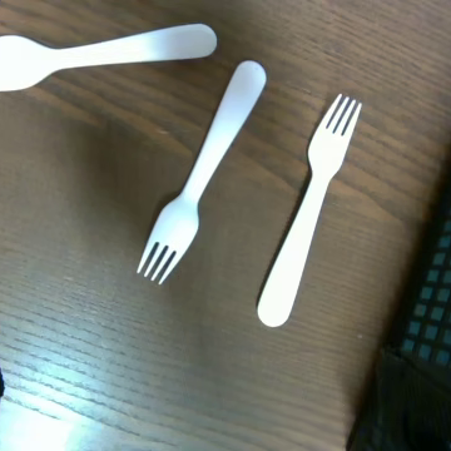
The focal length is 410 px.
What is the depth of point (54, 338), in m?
0.248
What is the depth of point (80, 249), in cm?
25.3
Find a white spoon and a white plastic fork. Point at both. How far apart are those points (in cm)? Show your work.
White spoon: at (8, 64), depth ~ 24.8 cm
White plastic fork: at (336, 129), depth ~ 28.5 cm
Offset in the image plane ~ 21.7 cm
Depth offset = 28.5 - 24.8 = 3.7 cm
Total distance = sqrt(offset in the image plane**2 + depth offset**2) = sqrt(21.7**2 + 3.7**2) = 22.0 cm
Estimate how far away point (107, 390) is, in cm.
25.3
